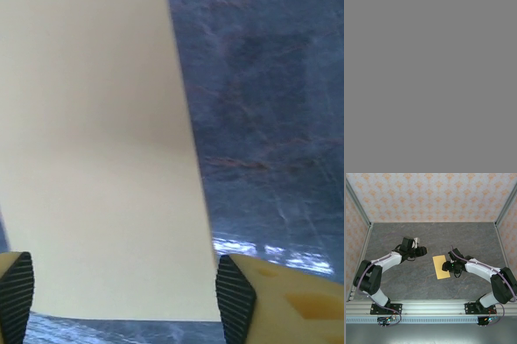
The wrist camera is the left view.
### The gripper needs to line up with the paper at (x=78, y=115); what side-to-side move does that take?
Something like 1.9 cm to the left.

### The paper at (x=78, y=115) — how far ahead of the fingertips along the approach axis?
Close to 6.1 cm.

